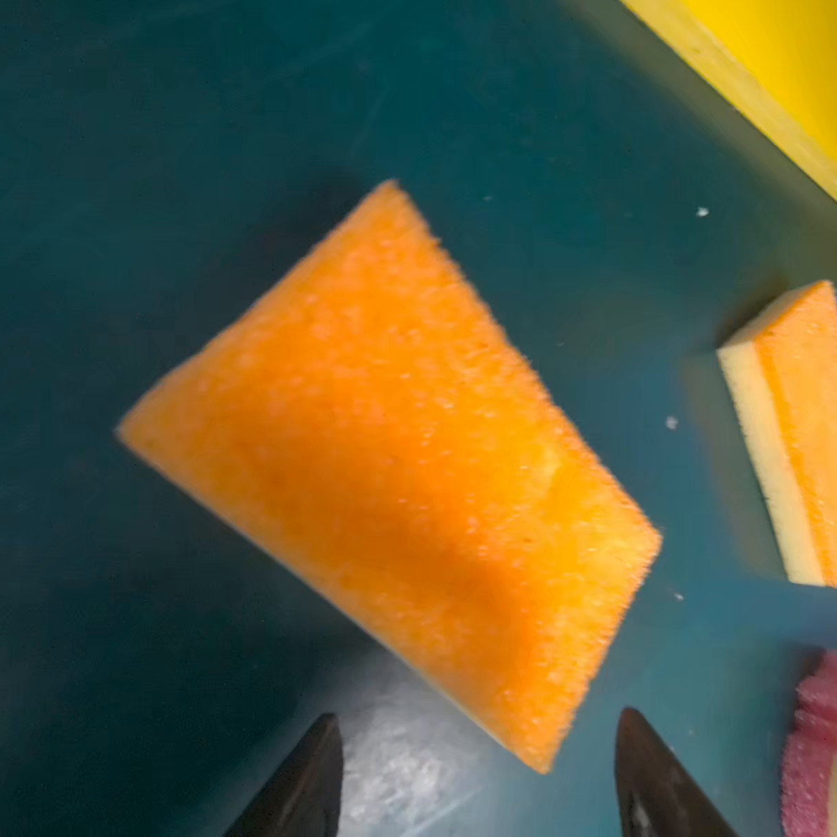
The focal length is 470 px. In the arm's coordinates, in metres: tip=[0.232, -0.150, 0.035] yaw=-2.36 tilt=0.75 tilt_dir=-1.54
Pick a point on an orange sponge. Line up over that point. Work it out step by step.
Orange sponge: at (359, 425)
Where the gripper would land: (407, 688)
Gap right in the picture ≈ -0.022 m
Gap up in the picture ≈ 0.059 m
Picture right, in the arm's axes = (cos(yaw), sin(yaw)) = (cos(-2.36), sin(-2.36)) = (-0.710, -0.704)
Picture up, in the arm's axes = (-sin(yaw), cos(yaw)) = (0.704, -0.710)
Move = gap right × picture right + gap up × picture up = -0.022 × (-0.710, -0.704) + 0.059 × (0.704, -0.710) = (0.057, -0.026) m
Target = tip + move = (0.232, -0.150) + (0.057, -0.026) = (0.289, -0.176) m
Length of the move = √(0.057² + (-0.026)²) = 0.063 m
Lined up before the move (within 0.02 m)? 0.063 ≥ 0.02, so no
